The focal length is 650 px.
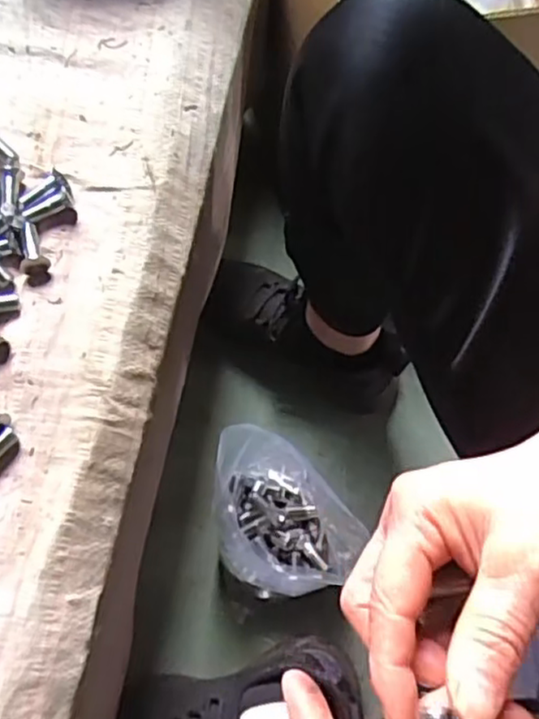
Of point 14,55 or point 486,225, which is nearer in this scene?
point 486,225

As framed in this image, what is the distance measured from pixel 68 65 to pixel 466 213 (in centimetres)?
33.0

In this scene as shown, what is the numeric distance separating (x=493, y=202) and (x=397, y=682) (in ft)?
0.79

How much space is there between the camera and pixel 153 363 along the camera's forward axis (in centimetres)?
43.2

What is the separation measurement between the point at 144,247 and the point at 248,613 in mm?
380

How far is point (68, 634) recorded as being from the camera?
1.175ft

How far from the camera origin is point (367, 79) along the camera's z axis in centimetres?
32.9

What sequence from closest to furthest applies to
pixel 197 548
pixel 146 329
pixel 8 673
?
pixel 8 673 → pixel 146 329 → pixel 197 548

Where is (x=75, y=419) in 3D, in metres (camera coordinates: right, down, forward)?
(-0.115, 0.035, 0.386)

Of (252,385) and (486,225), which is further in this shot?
(252,385)

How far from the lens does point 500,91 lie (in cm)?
33.7

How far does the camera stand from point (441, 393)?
0.42 meters

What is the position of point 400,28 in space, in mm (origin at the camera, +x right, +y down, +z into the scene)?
(68, -172, 328)

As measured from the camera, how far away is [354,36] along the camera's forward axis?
1.103 feet

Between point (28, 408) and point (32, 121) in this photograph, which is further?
point (32, 121)

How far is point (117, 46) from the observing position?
490mm

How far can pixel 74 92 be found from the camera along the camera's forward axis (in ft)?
1.54

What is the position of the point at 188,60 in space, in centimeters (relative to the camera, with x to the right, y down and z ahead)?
(-6.4, -23.7, 49.1)

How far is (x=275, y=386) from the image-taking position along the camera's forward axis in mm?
716

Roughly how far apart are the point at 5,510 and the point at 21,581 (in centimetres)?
4.0

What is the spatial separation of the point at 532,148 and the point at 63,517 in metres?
0.32

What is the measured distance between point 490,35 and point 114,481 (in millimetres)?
328

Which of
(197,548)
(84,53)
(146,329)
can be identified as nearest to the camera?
(146,329)
